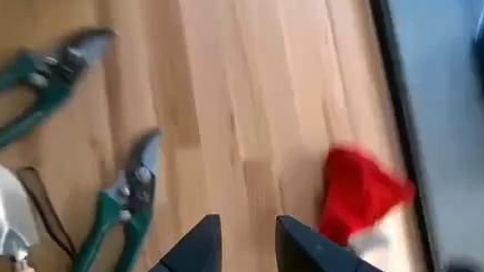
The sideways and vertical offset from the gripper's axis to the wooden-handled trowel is 16.4 cm to the left and 8.7 cm down.
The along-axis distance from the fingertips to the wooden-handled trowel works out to 13.2 cm.
